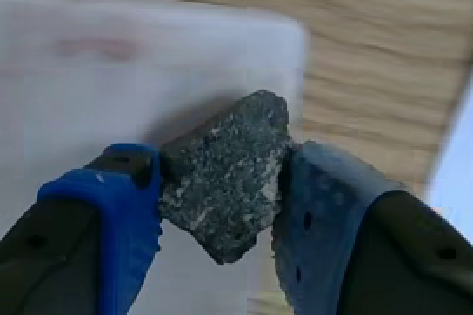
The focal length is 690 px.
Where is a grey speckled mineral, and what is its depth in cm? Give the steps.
Location: (226, 174)
Endpoints: (204, 248), (234, 103)
Apparent size = √((234 - 204)² + (248 - 103)²) = 148 px
Actual size ≈ 2.9 cm
Distance from the camera = focal length × actual size / apparent size = 690 × 2.9 / 148 = 13.5 cm
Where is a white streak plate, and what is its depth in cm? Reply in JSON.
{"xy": [35, 100], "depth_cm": 12.0}
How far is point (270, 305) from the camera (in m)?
0.16
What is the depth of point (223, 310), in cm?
15.4
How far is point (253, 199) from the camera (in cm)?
13.1
